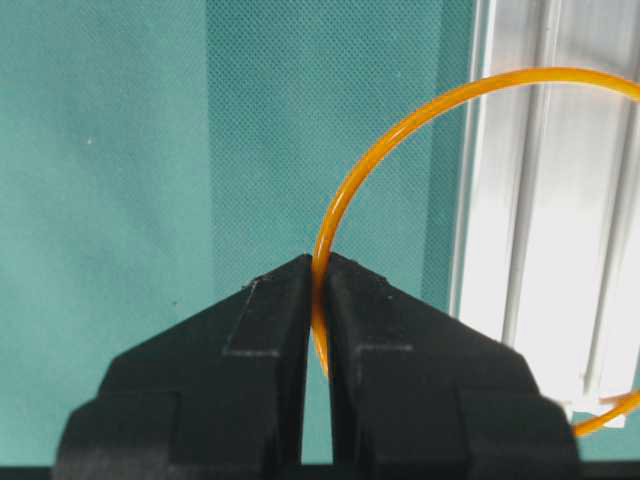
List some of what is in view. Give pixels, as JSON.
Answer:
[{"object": "rubber", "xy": [424, 112]}]

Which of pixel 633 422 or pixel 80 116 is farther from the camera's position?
pixel 633 422

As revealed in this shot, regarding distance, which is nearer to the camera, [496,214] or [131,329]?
[496,214]

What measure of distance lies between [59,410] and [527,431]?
9.91 inches

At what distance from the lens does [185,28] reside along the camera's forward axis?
21.7cm

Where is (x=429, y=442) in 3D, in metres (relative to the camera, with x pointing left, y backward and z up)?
(-0.012, -0.069, -0.020)

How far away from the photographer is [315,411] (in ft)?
0.97

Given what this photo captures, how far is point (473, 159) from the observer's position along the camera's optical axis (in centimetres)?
21.2

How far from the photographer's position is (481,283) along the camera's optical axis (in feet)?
0.74

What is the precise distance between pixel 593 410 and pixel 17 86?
0.24 metres

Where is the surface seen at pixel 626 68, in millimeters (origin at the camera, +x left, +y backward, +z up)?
(-89, -186, 52)

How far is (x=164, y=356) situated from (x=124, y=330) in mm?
190

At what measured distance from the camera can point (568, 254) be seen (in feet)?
0.72

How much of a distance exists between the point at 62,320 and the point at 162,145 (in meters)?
0.09

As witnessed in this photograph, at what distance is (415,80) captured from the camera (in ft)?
0.72

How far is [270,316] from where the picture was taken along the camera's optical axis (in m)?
0.10

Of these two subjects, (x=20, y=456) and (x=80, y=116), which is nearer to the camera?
(x=80, y=116)

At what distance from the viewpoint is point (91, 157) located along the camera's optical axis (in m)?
0.23
